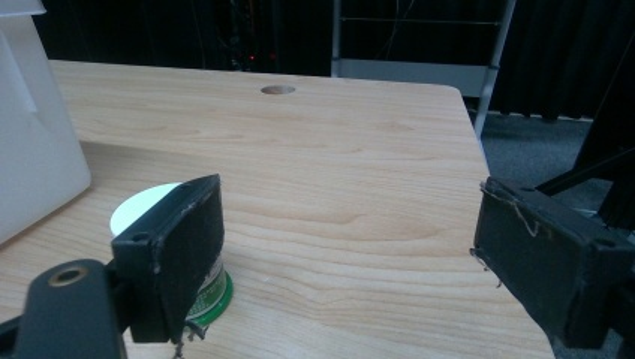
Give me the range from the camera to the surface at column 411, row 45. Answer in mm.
1812 mm
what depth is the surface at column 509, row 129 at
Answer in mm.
1943 mm
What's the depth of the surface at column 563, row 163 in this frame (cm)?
159.2 cm
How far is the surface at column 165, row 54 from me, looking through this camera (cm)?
196.3 cm
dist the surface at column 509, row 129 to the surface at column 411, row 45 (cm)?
78.6 cm
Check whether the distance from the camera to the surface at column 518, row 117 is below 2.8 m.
yes
